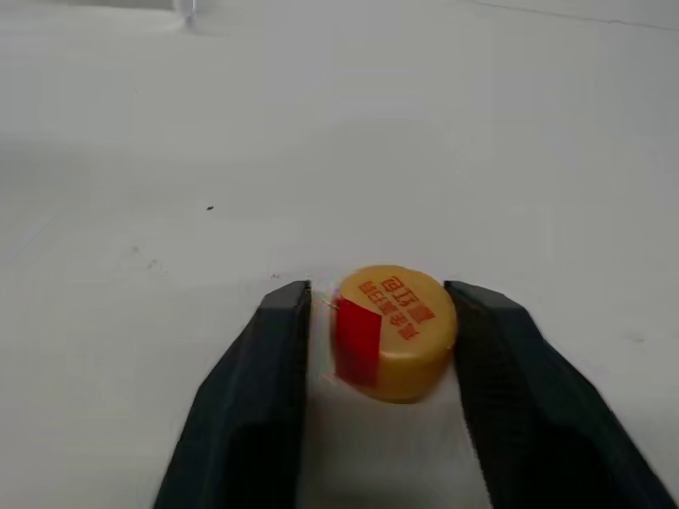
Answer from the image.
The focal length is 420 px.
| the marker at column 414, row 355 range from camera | Marker not found |
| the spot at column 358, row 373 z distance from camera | 88 millimeters |
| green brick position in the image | Not in view |
